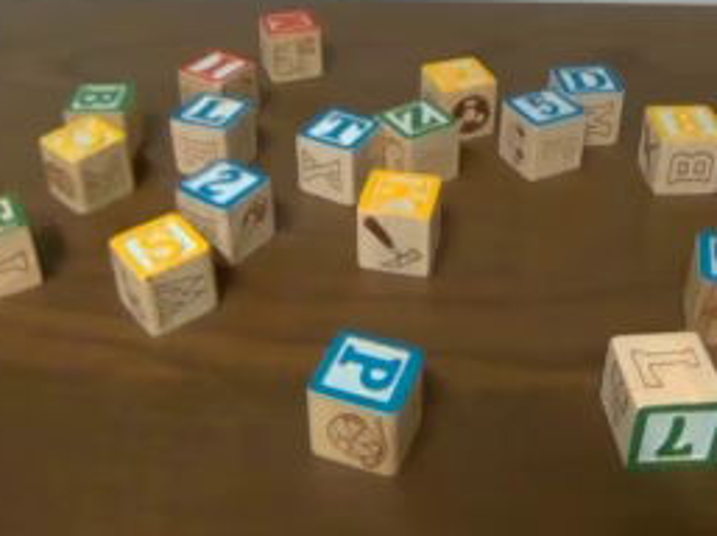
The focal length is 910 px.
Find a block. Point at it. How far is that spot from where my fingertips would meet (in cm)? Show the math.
Where the fingertips would meet: pixel (348, 477), depth ~ 9.5 cm
Block: pixel (668, 400), depth ~ 27.7 cm
Forward = object depth - fingertip depth = 27.7 - 9.5 = 18.2 cm
Right of the fingertips ~ 9.8 cm
Down from the fingertips ~ 4.4 cm
Total distance = sqrt(forward**2 + right**2 + down**2) = sqrt(18.2**2 + 9.8**2 + 4.4**2) = 21.1 cm
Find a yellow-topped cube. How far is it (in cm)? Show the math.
Position in the image: (400, 202)
Edges: (396, 271), (401, 173)
Apparent size = sqrt((401 - 396)**2 + (271 - 173)**2) = 98 px
True size ~ 4.0 cm
Distance from the camera = focal length * true size / apparent size = 910 * 4.0 / 98 = 37.1 cm
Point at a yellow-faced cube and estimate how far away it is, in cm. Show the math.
Position in the image: (165, 272)
Edges: (146, 225), (184, 321)
Apparent size = sqrt((184 - 146)**2 + (321 - 225)**2) = 103 px
True size ~ 4.0 cm
Distance from the camera = focal length * true size / apparent size = 910 * 4.0 / 103 = 35.3 cm
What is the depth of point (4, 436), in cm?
31.1
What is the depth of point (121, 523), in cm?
28.1
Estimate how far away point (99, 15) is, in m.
0.615
